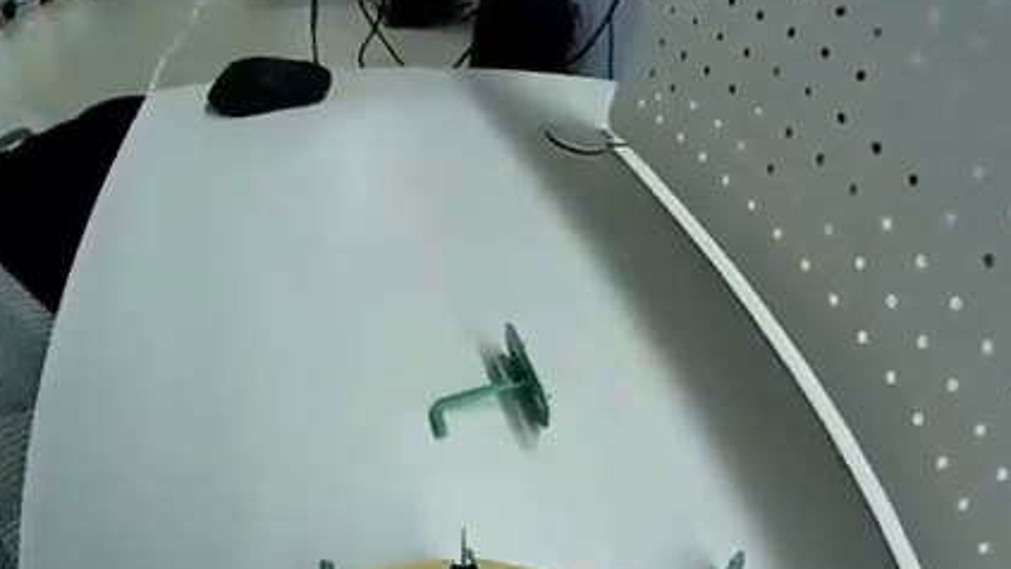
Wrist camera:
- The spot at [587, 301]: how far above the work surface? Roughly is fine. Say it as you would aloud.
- zero inches
